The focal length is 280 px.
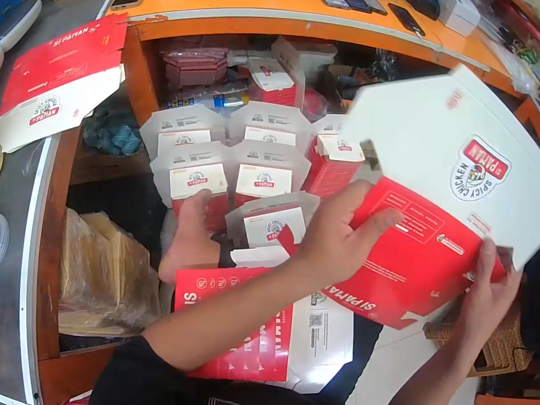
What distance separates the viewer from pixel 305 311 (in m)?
0.490

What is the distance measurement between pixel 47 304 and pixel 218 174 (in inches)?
25.46

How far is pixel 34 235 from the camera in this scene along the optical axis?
26.3 cm

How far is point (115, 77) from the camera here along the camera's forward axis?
1.195 feet

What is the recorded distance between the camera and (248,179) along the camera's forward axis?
2.932 ft

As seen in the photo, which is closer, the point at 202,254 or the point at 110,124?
the point at 202,254

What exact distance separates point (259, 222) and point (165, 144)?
390 millimetres

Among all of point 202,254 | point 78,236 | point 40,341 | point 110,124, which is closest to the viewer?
point 40,341

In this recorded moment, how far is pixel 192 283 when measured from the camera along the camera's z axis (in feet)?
1.343

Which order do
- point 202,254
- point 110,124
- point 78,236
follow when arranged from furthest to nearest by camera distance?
point 110,124, point 202,254, point 78,236

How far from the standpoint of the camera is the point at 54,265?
31.1cm

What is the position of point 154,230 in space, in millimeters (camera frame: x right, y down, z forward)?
(-444, 110, 996)

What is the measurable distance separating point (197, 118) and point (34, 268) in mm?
694

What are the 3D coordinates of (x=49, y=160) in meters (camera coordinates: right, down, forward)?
(-0.325, -0.067, 0.310)

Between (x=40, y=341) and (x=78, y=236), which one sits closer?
(x=40, y=341)

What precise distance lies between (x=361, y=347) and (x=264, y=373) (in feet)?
0.750

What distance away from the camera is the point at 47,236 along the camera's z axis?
0.979ft

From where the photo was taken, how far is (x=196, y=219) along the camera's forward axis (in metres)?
0.589

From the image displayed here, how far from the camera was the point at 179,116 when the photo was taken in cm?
82.1

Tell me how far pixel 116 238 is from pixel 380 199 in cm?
56.2

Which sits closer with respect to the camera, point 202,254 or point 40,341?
point 40,341

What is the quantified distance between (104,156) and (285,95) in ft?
2.299

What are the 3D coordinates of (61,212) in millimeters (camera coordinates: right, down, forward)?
(-333, 14, 352)
